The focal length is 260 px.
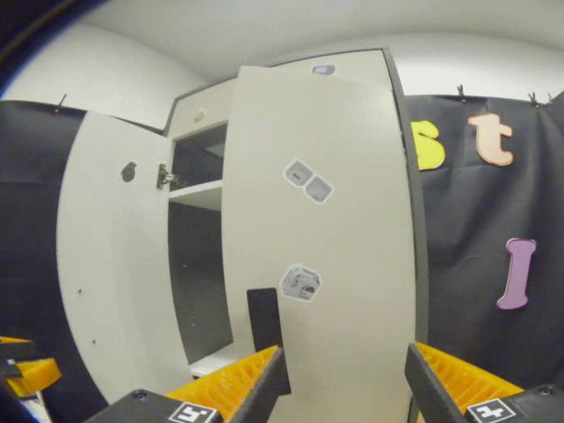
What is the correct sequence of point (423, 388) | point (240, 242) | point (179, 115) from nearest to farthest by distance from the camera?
point (423, 388)
point (240, 242)
point (179, 115)

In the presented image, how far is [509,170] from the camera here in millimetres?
674

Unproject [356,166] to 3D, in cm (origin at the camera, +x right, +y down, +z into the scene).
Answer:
(9.1, -6.6, 31.3)

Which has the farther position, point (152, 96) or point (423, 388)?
point (152, 96)

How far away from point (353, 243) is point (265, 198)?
0.120m

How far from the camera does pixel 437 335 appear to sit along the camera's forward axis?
681 mm

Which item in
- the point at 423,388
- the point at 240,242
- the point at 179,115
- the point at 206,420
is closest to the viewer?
the point at 206,420

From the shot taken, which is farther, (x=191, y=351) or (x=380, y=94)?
(x=191, y=351)

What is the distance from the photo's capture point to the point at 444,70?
0.908 metres

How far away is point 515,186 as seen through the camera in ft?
2.141

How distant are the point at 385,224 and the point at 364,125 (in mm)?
159

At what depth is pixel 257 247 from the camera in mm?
290

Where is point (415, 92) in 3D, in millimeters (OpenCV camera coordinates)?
(548, -642, 933)

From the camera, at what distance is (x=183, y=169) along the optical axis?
0.594 meters

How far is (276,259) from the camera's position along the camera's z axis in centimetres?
28.9

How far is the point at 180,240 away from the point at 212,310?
23.9cm

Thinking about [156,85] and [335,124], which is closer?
[335,124]

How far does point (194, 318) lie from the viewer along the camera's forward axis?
563mm

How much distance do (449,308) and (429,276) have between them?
6.11 inches

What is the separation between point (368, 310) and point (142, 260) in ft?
1.397

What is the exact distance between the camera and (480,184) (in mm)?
727

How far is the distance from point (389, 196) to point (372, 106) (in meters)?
0.158

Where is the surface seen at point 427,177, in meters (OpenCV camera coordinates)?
(0.522, -0.161, 0.832)
